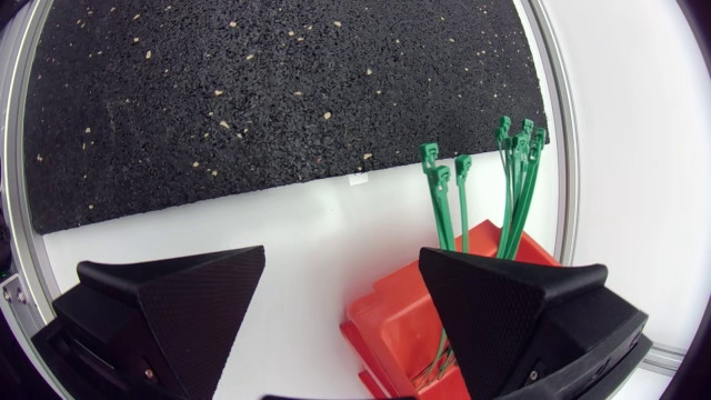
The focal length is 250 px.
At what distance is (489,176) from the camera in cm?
23.6

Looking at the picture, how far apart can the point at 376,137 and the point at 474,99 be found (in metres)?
0.120

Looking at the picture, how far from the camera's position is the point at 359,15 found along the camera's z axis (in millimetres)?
159

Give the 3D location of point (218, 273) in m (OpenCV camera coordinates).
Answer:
(-0.038, 0.026, 0.066)

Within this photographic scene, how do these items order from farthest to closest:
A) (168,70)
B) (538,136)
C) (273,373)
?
(273,373) > (538,136) > (168,70)

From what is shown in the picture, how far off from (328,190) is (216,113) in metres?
0.090

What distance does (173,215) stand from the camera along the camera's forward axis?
5.24 inches

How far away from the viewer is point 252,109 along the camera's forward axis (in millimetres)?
139

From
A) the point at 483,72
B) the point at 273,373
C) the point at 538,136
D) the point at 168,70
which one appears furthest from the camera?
the point at 483,72

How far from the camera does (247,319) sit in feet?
0.512

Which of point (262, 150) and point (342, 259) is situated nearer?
point (262, 150)

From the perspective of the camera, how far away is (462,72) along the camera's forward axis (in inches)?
7.90

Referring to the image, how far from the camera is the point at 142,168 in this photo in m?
0.116

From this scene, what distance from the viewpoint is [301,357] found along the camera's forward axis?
6.87 inches

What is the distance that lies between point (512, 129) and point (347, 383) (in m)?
0.323

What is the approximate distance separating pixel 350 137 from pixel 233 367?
0.203 m

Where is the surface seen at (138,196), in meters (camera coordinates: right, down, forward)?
(-0.125, 0.005, 0.115)

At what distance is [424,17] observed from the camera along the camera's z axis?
182mm

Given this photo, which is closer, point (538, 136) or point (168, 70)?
point (168, 70)

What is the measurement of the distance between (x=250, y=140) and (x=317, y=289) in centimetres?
11.4

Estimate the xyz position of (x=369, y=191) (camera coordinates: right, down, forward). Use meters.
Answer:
(0.018, 0.003, 0.185)

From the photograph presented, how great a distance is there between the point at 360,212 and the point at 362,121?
0.214 ft

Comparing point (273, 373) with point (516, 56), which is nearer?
point (273, 373)
